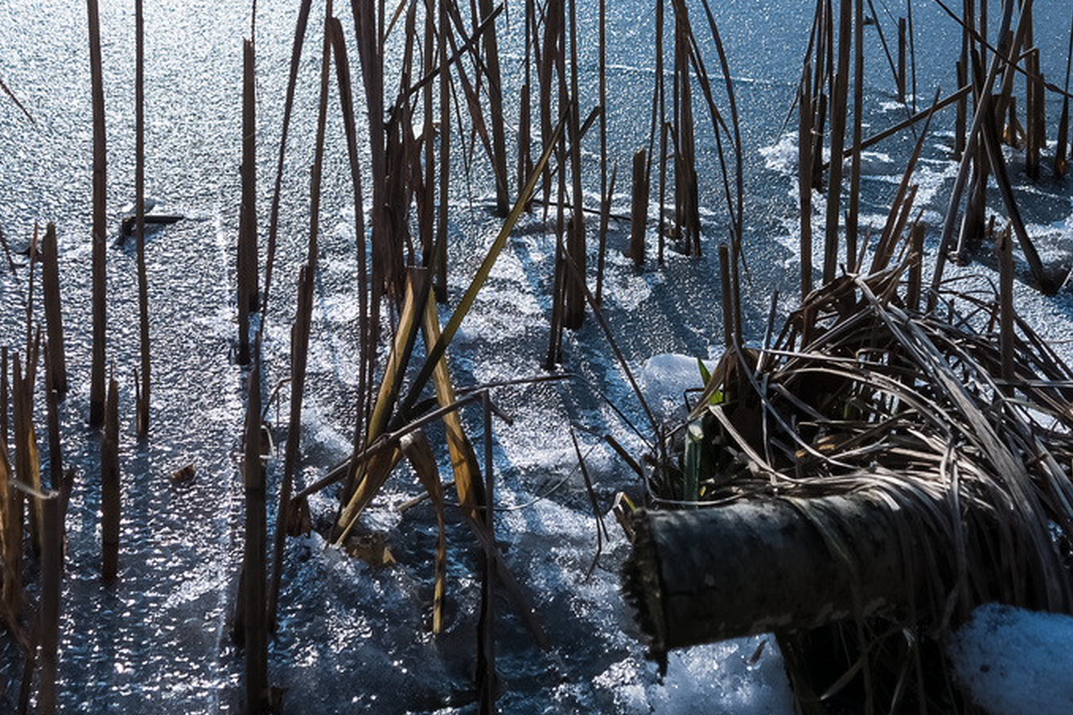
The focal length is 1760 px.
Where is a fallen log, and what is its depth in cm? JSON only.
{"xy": [773, 565], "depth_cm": 135.2}
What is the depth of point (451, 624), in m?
1.75
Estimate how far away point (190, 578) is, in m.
1.79
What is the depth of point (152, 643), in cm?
169.3
